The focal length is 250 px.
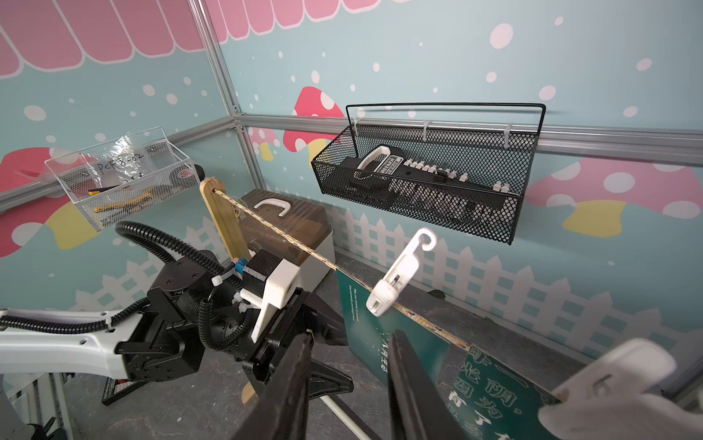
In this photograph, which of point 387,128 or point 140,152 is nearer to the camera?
point 387,128

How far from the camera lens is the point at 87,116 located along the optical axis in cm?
61.3

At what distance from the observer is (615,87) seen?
0.340m

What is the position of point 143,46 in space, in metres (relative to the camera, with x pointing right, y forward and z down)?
(-0.550, 0.666, -0.421)

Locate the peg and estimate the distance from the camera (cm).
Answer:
[399, 274], 16.3 cm

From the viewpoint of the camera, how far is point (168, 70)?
722 mm

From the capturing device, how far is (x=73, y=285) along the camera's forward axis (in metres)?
0.656

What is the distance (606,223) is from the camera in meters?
0.422

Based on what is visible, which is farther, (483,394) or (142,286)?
(142,286)

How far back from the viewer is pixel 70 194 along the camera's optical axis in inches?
22.11

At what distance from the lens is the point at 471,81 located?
0.440 meters

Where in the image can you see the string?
(304, 246)

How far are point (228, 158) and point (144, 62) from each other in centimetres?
33.3

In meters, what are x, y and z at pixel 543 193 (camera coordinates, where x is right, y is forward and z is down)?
(0.369, 0.457, -0.033)

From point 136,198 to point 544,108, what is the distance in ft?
2.804

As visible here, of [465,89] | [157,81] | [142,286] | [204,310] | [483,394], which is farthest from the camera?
[142,286]

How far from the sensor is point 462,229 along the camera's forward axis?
15.11 inches

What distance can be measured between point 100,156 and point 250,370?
2.269ft
